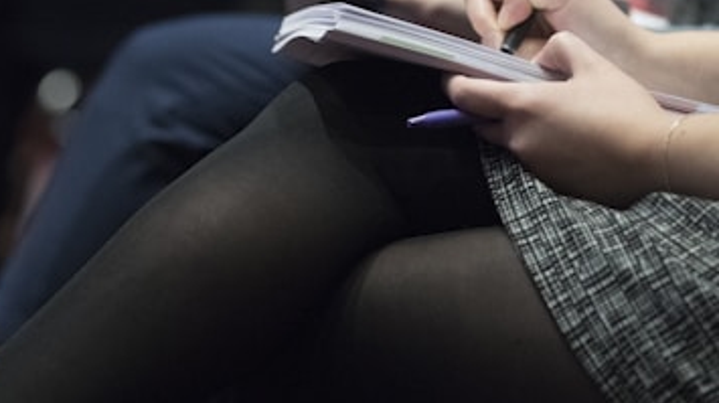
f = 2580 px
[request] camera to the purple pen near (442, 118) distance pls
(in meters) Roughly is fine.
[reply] about 1.72 meters
